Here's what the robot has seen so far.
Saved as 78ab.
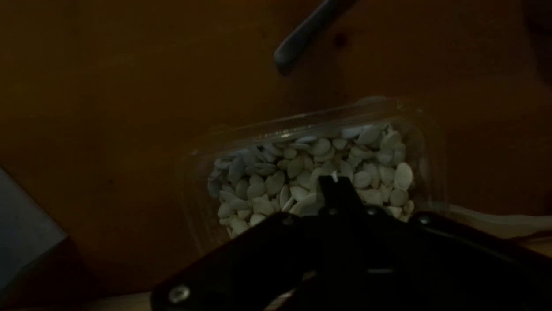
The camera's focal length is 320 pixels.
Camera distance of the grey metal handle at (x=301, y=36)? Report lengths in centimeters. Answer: approx. 24.7 centimetres
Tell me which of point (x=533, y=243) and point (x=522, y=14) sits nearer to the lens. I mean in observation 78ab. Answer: point (x=522, y=14)
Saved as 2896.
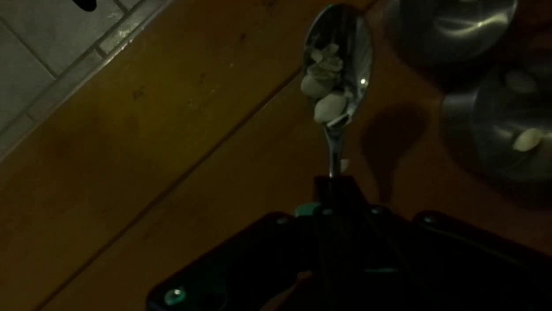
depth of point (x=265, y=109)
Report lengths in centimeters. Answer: approx. 19.9 centimetres
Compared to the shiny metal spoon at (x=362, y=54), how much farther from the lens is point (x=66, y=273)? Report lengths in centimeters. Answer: approx. 4.6 centimetres
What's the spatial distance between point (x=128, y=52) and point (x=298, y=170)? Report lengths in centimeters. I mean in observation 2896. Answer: approx. 12.5 centimetres
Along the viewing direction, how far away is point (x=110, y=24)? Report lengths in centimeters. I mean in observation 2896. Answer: approx. 101.8 centimetres
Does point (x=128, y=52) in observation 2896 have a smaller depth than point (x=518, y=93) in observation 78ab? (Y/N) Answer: Y
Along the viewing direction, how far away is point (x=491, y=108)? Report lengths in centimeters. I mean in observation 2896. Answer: approx. 18.6 centimetres
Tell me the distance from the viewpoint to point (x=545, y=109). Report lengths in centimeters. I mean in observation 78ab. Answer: approx. 25.0 centimetres
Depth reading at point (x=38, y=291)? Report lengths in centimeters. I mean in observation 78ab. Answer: approx. 37.6 centimetres
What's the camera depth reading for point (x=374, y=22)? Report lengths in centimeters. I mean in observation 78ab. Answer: approx. 24.2 centimetres
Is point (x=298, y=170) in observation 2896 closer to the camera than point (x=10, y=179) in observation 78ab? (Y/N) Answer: Y
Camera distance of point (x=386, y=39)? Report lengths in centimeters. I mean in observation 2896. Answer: approx. 19.8 centimetres
